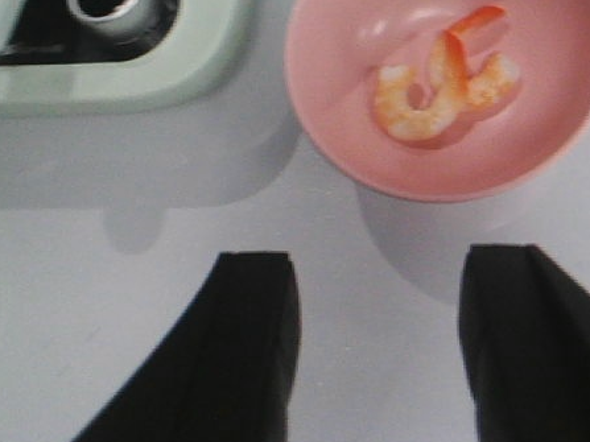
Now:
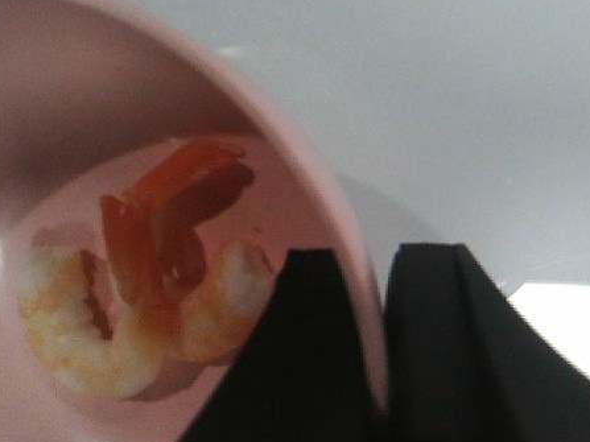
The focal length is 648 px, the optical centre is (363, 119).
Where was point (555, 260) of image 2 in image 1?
out of view
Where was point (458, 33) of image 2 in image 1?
out of view
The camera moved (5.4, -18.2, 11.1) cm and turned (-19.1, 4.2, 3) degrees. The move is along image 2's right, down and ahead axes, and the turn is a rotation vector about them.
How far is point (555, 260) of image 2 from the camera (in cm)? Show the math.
Same point in image 1: out of view, so can't triangulate
Depth by eye ≈ 18.0 cm
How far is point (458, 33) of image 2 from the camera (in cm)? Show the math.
Same point in image 1: out of view, so can't triangulate
Depth by eye ≈ 17.8 cm
